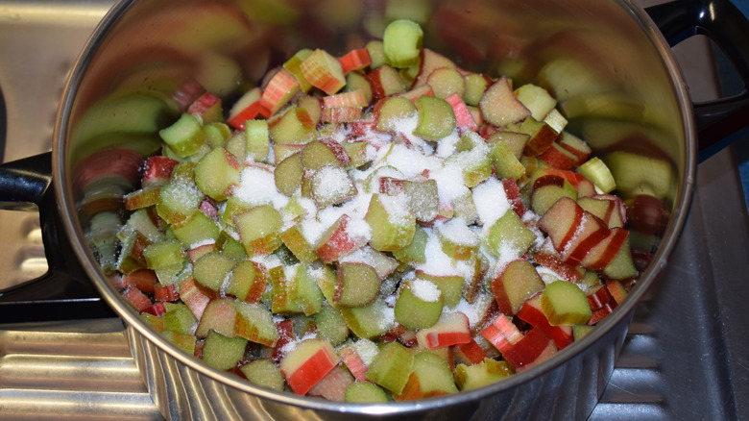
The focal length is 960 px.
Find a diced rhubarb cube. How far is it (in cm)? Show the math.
Pixel: (308, 364)
Edges: (286, 382), (330, 345)
Size in the image = √((330 - 286)² + (382 - 345)²) = 57 px
Actual size ≈ 2.1 cm
Depth = focal length · actual size / size in the image = 960 · 2.1 / 57 = 35.4 cm
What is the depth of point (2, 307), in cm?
32.1
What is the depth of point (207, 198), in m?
0.40
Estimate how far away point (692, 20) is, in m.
0.37
